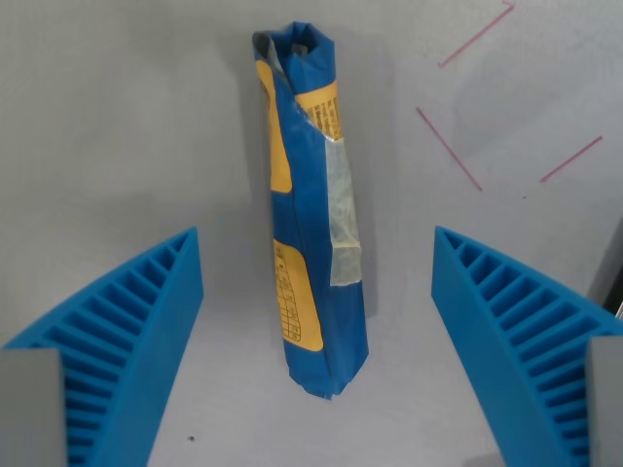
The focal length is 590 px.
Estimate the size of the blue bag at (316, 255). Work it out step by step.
Actual span ≈ 15.3 cm
Opposite edges: (295, 22), (330, 396)
Span in the image = √((330 − 295)² + (396 − 22)²) = 376 px
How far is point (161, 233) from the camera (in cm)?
25.4
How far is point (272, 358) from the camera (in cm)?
28.1
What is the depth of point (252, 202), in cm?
24.9
